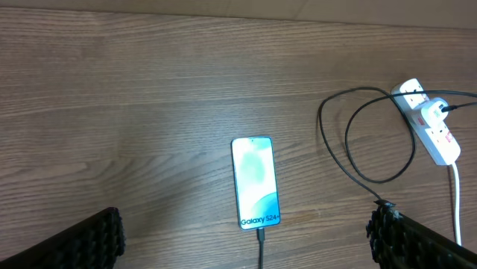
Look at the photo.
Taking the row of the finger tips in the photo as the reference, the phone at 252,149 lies above it.
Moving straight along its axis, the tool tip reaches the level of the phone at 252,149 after 31 cm.
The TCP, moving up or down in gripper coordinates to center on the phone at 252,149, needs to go 14 cm down.
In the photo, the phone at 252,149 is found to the right of the gripper.
